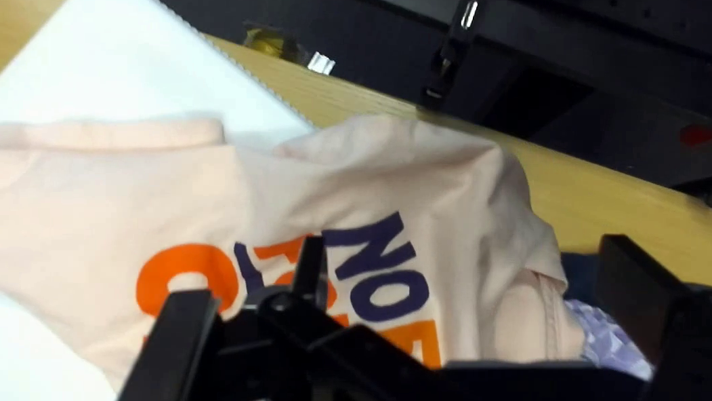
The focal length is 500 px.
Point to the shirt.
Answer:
[444, 174]

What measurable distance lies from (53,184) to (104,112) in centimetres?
5.1

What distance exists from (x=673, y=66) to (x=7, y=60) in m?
0.570

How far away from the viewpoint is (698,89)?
34.8cm

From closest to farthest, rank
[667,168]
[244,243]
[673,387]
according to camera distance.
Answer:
1. [673,387]
2. [244,243]
3. [667,168]

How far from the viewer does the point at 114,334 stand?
272mm

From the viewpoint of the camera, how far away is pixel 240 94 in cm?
29.8

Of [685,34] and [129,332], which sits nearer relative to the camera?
[129,332]

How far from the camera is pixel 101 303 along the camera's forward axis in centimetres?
27.3

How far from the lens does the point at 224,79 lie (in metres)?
0.299

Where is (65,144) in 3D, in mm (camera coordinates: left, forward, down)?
(166, 291, -32)

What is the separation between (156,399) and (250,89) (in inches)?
9.29

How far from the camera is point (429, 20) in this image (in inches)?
14.31

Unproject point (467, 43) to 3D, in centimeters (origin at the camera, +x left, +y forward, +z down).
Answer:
(-7.4, 32.7, -10.4)

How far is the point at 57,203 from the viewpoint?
11.06 inches

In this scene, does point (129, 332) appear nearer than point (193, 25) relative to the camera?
Yes

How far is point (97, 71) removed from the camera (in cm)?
30.5

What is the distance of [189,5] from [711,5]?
3.959 feet
